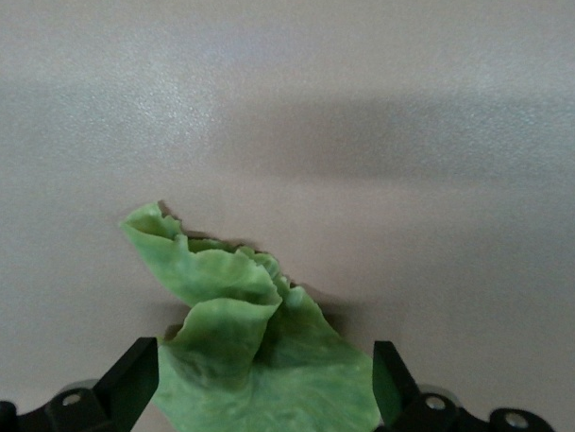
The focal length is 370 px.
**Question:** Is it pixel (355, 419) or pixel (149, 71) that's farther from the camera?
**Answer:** pixel (355, 419)

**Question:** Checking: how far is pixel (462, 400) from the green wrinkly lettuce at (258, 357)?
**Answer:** 9.9 centimetres

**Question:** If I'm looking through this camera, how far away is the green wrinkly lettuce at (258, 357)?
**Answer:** 15.7 centimetres

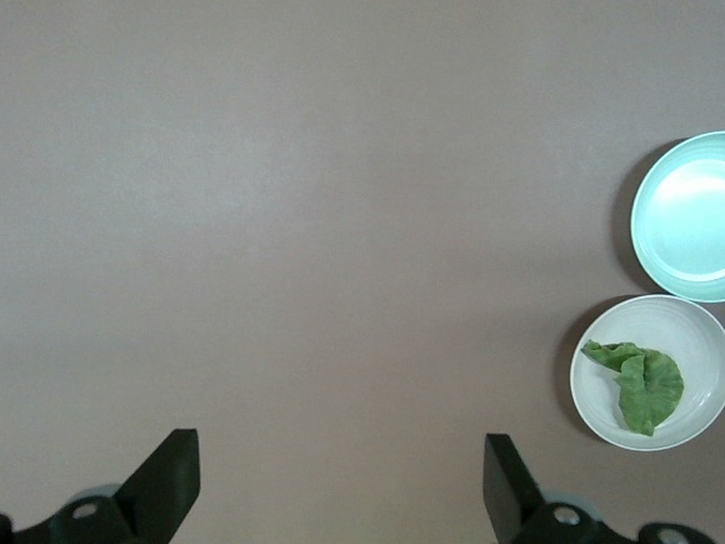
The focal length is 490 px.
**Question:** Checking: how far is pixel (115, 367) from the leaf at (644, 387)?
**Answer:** 66.0 centimetres

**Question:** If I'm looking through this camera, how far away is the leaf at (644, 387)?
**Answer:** 57.0 centimetres

